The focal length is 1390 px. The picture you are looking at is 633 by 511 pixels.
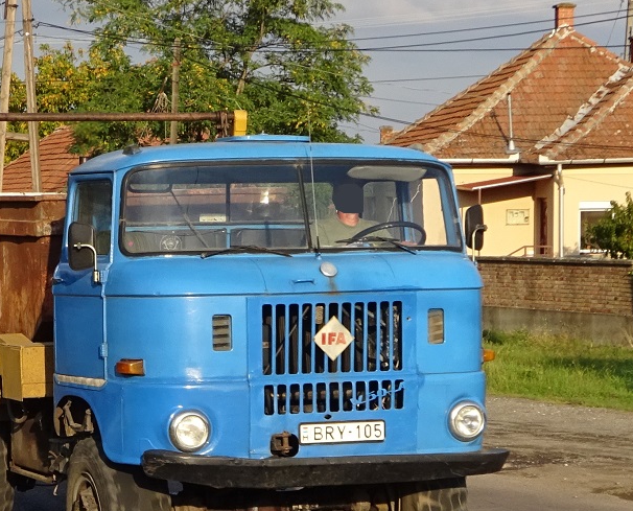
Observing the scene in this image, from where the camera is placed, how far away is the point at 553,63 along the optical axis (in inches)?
1436

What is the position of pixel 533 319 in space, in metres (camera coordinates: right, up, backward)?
(3.72, -1.10, -24.14)

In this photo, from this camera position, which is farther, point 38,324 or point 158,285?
point 38,324

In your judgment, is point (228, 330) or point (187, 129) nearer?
point (228, 330)

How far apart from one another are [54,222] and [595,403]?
33.4ft

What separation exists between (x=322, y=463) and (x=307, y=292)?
2.68ft

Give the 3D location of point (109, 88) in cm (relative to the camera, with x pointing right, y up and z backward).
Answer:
(-540, 436, -3603)

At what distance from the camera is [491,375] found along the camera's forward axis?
19.4m

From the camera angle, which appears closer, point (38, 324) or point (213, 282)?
point (213, 282)

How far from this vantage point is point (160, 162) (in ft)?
23.7

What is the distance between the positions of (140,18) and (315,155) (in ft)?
99.4

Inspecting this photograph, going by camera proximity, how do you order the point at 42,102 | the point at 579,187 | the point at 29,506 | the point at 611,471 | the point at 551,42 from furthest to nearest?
the point at 42,102, the point at 551,42, the point at 579,187, the point at 611,471, the point at 29,506

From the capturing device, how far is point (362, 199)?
7.49m

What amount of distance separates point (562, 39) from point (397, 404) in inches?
1248

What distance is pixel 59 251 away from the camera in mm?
8164

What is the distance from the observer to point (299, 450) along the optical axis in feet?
21.9

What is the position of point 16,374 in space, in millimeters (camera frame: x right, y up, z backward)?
(-1701, -675, -7807)

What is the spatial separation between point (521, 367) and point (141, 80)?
59.9 feet

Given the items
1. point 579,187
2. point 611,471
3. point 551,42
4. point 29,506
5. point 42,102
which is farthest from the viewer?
point 42,102

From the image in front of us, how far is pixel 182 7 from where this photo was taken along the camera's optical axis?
38.3 meters

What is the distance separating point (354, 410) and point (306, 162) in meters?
1.41

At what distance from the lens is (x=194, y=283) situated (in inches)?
262

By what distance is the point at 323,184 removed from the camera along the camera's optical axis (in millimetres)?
7390
